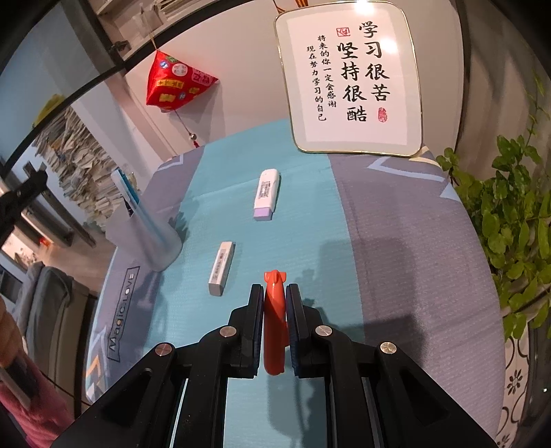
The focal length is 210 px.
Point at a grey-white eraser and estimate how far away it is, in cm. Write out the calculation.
Position in the image: (219, 274)
Endpoints: (213, 295), (228, 241)
Apparent span = sqrt((228 - 213)^2 + (295 - 241)^2) = 56 px
True span: about 6.5 cm
Distance from the camera = focal length * true span / apparent span = 210 * 6.5 / 56 = 24.4 cm
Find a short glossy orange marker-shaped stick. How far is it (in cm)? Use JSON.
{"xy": [276, 336], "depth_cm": 10.7}
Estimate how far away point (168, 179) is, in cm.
42.6
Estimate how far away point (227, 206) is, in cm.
29.9
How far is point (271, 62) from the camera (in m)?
0.43
